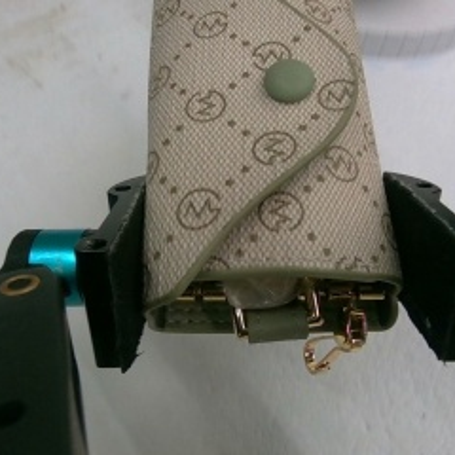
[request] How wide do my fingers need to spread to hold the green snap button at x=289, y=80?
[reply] 1.2cm.
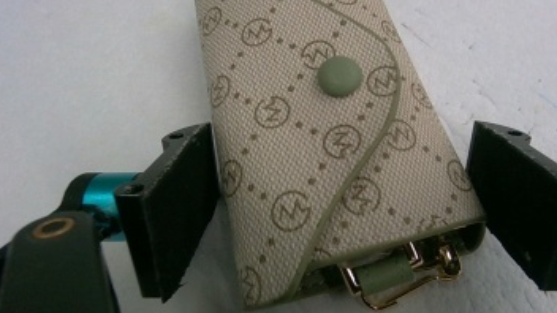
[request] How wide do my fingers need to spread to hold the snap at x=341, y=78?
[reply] 1.0cm.
